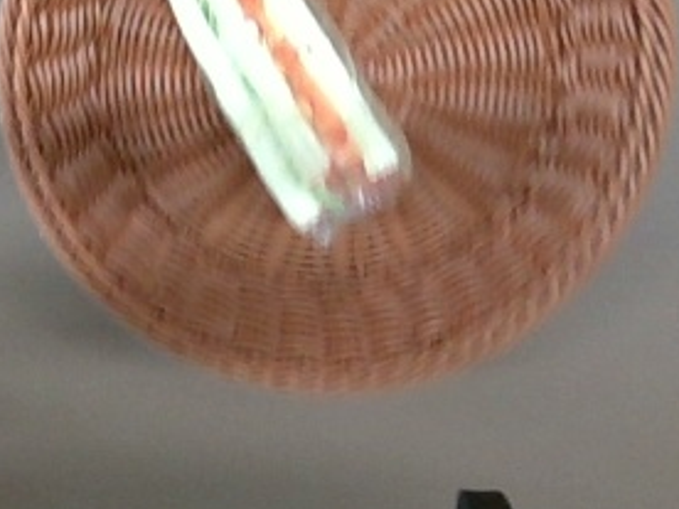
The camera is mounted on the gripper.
Question: Is the camera closer to the point at (97, 47) than to the point at (173, 424)? Write 1 for yes and 0 for no.
Answer: 1

Question: Is the camera closer to the point at (589, 416) than to the point at (161, 185)? Write 1 for yes and 0 for no.
Answer: 0

Question: What is the distance between the point at (589, 416) and the point at (168, 434), measured point to point?
Answer: Around 9.0 in.

Question: Compute the depth of the point at (168, 434) in camera coordinates.
Answer: Around 20.6 in.

Question: How much distance separates the camera from the point at (47, 434)?
Answer: Around 20.4 in.

Question: What is the distance between the camera and the point at (446, 284)?
Answer: Around 18.7 in.

Question: Kindly provide the distance between the point at (161, 185) and the point at (97, 47).
Answer: Around 2.9 in.

